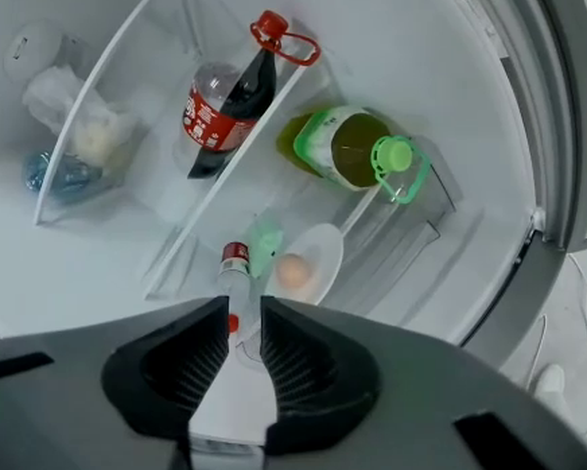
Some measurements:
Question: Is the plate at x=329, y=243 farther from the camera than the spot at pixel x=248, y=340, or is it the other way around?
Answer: spot at pixel x=248, y=340

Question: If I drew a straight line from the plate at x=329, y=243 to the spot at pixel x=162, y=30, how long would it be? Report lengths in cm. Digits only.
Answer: 58.4

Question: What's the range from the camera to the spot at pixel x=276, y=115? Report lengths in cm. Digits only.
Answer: 43.2

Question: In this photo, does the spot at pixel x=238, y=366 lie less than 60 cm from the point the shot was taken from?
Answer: yes

